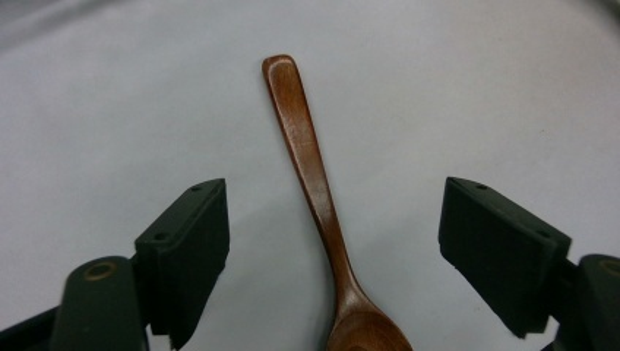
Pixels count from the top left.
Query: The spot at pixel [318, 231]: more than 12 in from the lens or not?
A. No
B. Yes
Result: A
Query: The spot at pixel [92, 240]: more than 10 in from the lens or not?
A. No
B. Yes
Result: A
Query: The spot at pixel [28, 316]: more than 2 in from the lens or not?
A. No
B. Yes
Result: B
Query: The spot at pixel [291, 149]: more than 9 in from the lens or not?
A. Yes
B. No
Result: B
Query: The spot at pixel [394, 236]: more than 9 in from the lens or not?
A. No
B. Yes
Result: A
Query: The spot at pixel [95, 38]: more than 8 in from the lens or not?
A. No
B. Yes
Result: A
